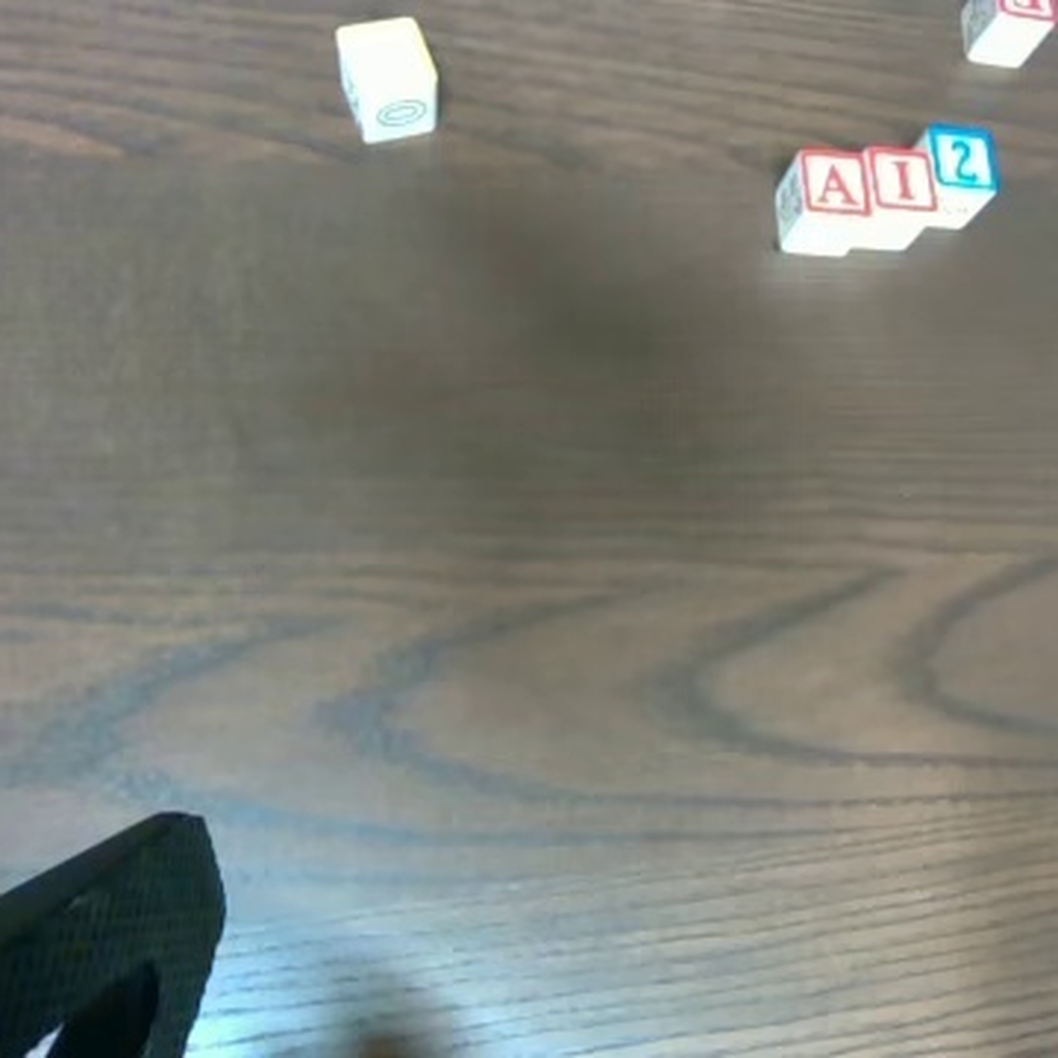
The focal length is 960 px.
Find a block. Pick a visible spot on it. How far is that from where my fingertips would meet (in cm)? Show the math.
Where the fingertips would meet: pixel (639, 868), depth ≈ 9.5 cm
Block: pixel (389, 74), depth ≈ 35.3 cm
Forward = object depth − fingertip depth = 35.3 − 9.5 = 25.8 cm
Right of the fingertips ≈ -9.6 cm
Down from the fingertips ≈ -20.3 cm
Straight-line distance = √(forward² + right² + down²) = √(25.8² + (-9.6)² + (-20.3)²) = 34.2 cm
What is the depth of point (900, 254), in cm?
42.0
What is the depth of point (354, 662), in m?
0.330
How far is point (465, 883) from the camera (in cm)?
32.0
